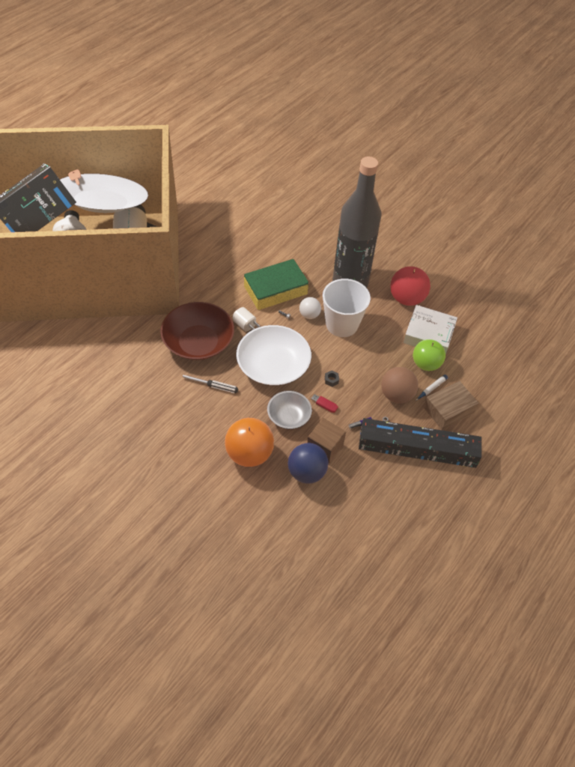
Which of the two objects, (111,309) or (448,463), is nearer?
(448,463)

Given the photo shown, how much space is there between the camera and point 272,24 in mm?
2080

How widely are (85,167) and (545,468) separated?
1.068 m

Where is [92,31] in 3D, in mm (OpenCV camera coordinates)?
(-537, -971, 2025)

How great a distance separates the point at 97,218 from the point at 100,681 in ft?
3.177

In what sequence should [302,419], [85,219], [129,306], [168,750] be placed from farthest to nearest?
1. [85,219]
2. [129,306]
3. [302,419]
4. [168,750]

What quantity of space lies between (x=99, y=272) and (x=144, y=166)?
29.8 cm

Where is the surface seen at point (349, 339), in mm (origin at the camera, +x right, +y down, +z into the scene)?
(121, -86, 1439)

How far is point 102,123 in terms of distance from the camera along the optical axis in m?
1.796

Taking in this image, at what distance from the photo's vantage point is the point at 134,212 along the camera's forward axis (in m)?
1.455

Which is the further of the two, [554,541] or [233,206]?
[233,206]

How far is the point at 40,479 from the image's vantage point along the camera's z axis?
1241 mm

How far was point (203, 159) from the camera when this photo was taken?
68.22 inches

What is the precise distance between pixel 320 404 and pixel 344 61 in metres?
1.122

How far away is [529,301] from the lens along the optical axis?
1515 mm

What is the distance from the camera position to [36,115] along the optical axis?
180.2 cm

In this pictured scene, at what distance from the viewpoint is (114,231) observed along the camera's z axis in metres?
1.275
